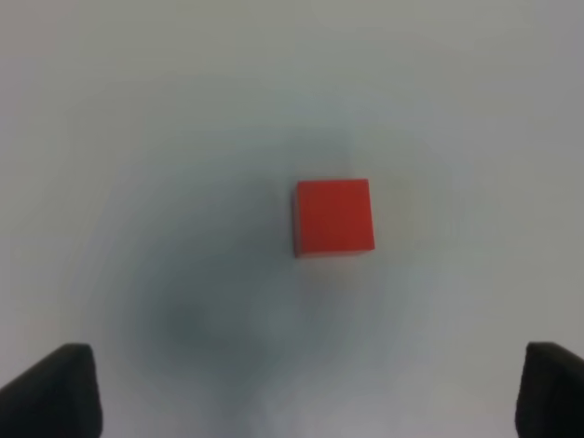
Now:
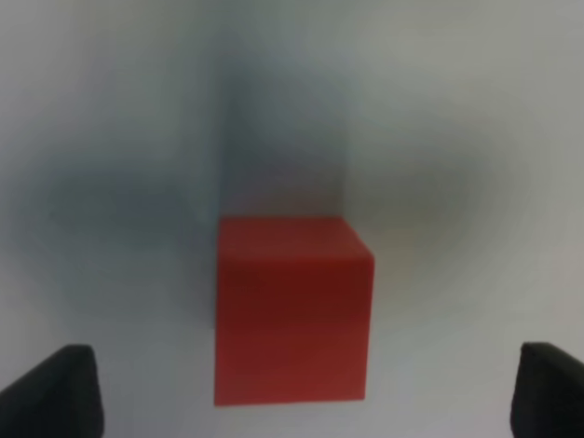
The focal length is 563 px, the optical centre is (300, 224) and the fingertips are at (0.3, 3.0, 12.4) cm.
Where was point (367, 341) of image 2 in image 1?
[370, 218]
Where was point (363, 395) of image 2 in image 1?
[374, 246]
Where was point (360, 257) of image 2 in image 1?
[361, 179]
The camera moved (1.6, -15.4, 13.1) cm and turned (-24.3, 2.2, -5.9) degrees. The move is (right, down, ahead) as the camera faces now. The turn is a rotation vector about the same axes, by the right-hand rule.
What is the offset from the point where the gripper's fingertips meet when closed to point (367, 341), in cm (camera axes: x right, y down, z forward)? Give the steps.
In image 1: (370, 218)
Lens distortion: small
Without the rotation = (370, 218) rotated by (24.3, -2.2, 5.9) degrees = (367, -29)
Disparity in y = -29 - 341 = -370 px
Pixels from centre = -29 - 224 = -253 px
Depth = (focal length * move down - pixels from centre * move ahead) / disparity = (563 * (-15.4) - (-253) * 13.1) / (-370) = (-8670.2 - (-3314.3)) / (-370) = -5355.9 / (-370) = 14.5 cm
Right of the camera = (x - centre x) * depth / focal length = (367 - 300) * 14.5 / 563 = 1.7 cm
Down from the camera = (y - centre y) * depth / focal length = (341 - 224) * 14.5 / 563 = 3.0 cm
Offset = (right, down, depth) - fingertips = (1.7, 3.0, 14.5) - (0.3, 3.0, 12.4) = (1.4, 0.0, 2.1) cm
Would closing now pinch that exact spot? no
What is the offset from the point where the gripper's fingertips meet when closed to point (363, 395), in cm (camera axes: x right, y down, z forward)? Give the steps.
In image 1: (374, 246)
Lens distortion: small
Without the rotation = (374, 246) rotated by (24.3, -2.2, 5.9) degrees = (367, 4)
Disparity in y = 4 - 395 = -391 px
Pixels from centre = 4 - 224 = -220 px
Depth = (focal length * move down - pixels from centre * move ahead) / disparity = (563 * (-15.4) - (-220) * 13.1) / (-391) = (-8670.2 - (-2882)) / (-391) = -5788.2 / (-391) = 14.8 cm
Right of the camera = (x - centre x) * depth / focal length = (363 - 300) * 14.8 / 563 = 1.7 cm
Down from the camera = (y - centre y) * depth / focal length = (395 - 224) * 14.8 / 563 = 4.5 cm
Offset = (right, down, depth) - fingertips = (1.7, 4.5, 14.8) - (0.3, 3.0, 12.4) = (1.4, 1.5, 2.4) cm
Would closing now pinch that exact spot? no
